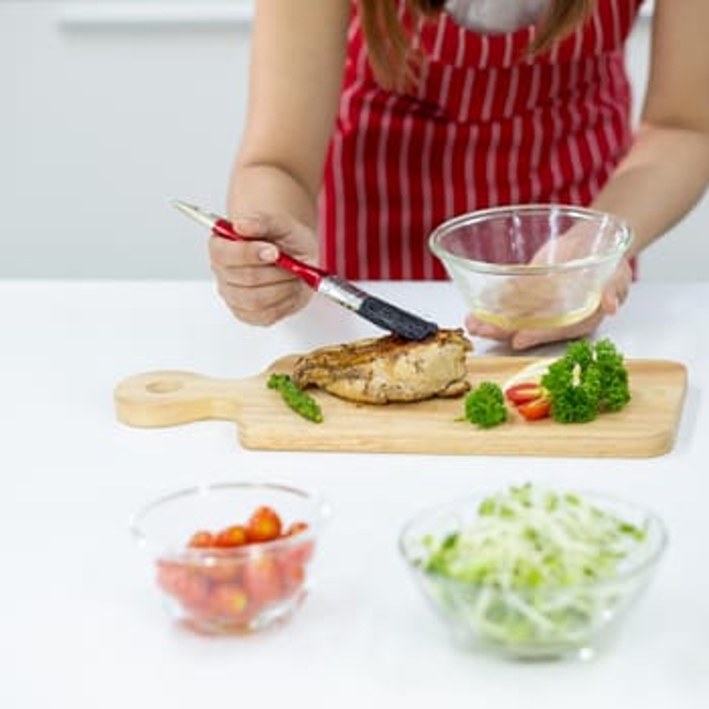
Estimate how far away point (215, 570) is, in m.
1.232
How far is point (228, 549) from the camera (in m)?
1.245
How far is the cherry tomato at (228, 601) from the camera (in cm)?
123.9
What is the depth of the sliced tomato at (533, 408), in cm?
152.9
